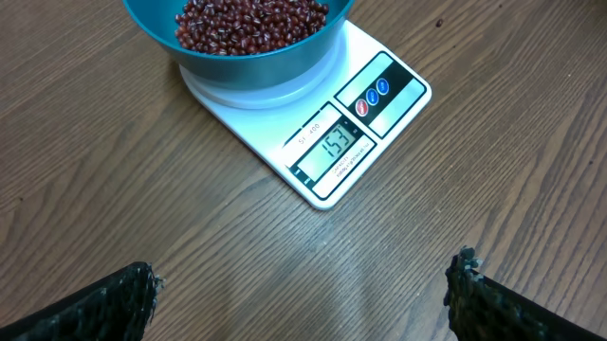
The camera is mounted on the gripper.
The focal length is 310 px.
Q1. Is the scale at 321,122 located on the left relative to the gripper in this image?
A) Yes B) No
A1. B

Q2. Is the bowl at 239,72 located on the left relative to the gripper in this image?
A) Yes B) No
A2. A

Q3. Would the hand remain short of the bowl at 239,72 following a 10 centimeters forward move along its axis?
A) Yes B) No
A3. A

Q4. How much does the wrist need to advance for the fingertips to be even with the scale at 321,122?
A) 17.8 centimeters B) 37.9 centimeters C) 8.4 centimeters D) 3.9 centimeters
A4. A

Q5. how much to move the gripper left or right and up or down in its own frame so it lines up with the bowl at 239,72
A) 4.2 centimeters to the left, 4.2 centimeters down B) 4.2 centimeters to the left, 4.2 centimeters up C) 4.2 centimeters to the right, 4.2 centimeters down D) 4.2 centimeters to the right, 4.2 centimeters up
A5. B

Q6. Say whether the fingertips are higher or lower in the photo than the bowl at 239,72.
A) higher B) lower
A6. B

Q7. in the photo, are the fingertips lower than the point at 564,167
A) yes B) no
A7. A

